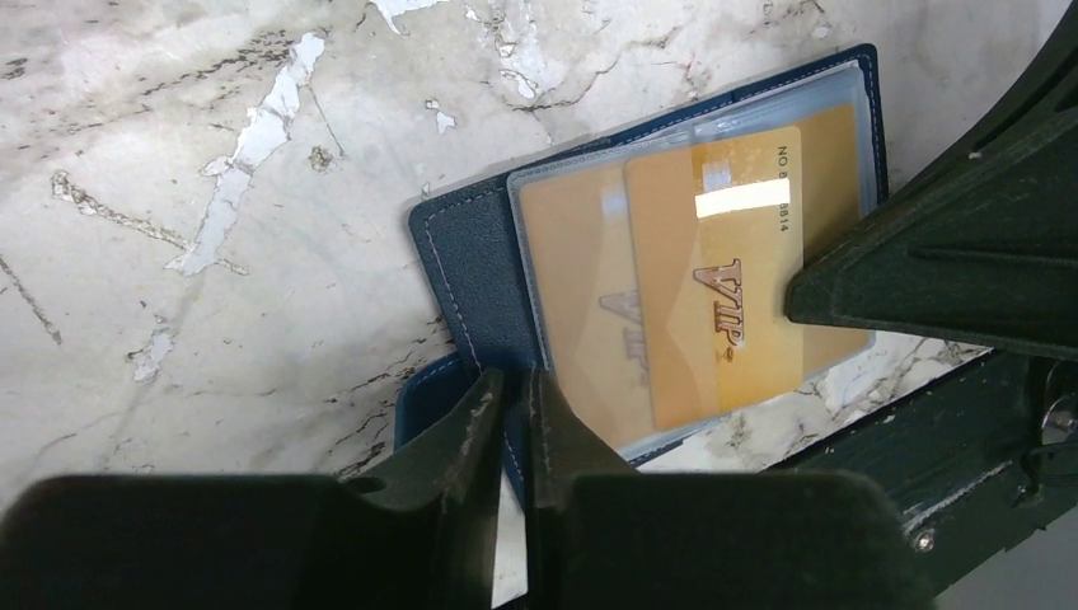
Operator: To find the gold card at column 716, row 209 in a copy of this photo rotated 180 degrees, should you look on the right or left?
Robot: Left
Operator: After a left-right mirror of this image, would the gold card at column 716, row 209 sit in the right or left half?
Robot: Left
